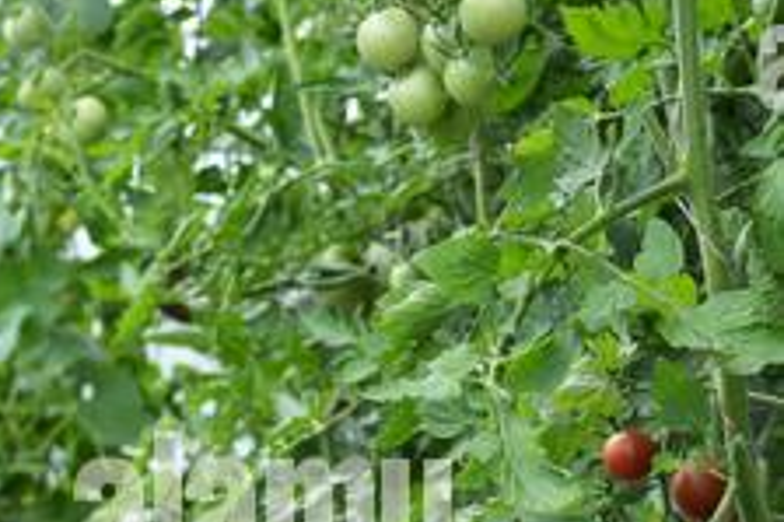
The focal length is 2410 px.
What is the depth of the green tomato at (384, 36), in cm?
184.8
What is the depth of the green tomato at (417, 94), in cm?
186.6
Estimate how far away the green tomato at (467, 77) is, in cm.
182.4
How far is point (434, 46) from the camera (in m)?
1.854
